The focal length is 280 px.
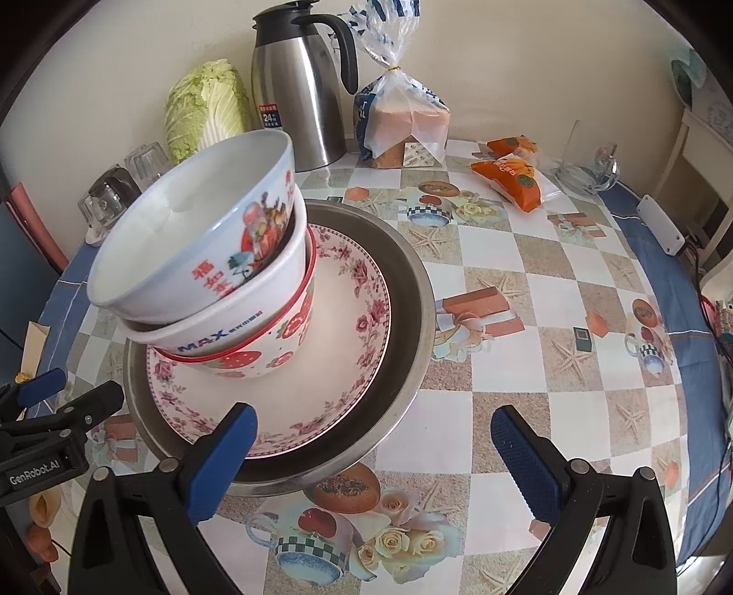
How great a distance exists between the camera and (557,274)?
24.8cm

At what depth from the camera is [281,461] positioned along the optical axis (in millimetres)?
124

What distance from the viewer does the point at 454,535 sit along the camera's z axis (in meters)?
0.140

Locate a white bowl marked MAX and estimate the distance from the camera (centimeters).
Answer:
(257,316), 11.0 centimeters

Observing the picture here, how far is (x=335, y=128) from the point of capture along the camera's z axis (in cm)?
34.5

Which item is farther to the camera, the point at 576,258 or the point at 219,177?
the point at 576,258

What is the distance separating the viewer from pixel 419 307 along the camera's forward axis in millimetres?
167

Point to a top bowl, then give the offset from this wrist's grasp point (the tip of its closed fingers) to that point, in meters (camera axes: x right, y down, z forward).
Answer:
(193, 243), offset (-0.051, -0.059, -0.064)

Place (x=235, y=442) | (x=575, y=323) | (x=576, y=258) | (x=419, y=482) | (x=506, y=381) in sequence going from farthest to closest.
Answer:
(x=576, y=258) > (x=575, y=323) > (x=506, y=381) > (x=419, y=482) > (x=235, y=442)

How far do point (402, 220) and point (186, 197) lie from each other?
0.223 metres

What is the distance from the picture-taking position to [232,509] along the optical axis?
154mm

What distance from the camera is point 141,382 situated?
0.477 ft

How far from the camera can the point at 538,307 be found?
0.752 ft

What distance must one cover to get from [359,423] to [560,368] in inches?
7.03

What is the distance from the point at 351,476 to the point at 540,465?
0.136 meters

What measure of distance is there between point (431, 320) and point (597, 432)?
17.9cm

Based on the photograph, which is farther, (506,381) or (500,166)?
(500,166)

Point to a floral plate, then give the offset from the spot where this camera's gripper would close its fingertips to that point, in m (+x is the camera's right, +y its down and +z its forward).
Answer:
(339,366), offset (-0.022, -0.008, 0.049)

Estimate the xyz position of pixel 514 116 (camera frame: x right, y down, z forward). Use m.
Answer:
(0.259, -0.373, 0.358)

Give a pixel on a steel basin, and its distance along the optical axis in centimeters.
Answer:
[412, 321], 16.4 centimeters

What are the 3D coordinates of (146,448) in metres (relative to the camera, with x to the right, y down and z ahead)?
(-0.202, 0.113, 0.173)
